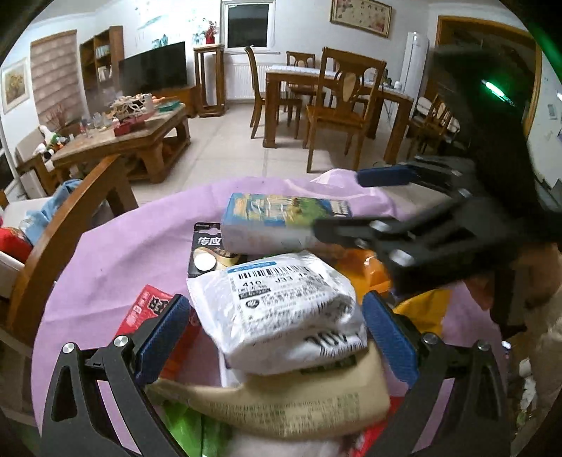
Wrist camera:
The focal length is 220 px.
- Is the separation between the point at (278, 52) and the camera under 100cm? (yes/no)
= No.
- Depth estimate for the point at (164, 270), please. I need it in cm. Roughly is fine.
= 19
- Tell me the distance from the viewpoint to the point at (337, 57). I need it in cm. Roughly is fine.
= 97
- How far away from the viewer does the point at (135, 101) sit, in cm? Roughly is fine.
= 144
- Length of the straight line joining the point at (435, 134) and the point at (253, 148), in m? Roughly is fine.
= 2.22
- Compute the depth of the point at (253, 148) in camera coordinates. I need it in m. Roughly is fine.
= 1.95
